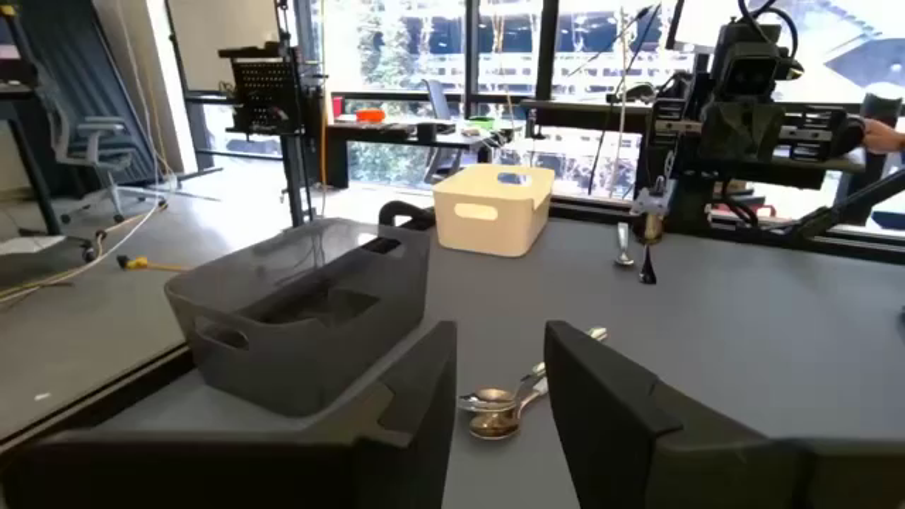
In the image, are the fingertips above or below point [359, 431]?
In the image, the fingertips are above point [359, 431].
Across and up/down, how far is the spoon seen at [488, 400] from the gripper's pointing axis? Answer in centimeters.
Shift 1.2 cm to the right and 15.0 cm down.
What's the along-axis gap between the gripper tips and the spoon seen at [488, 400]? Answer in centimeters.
17.5 cm from the fingertips.
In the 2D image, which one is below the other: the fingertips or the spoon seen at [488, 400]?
In the 2D image, the spoon seen at [488, 400] is below the fingertips.
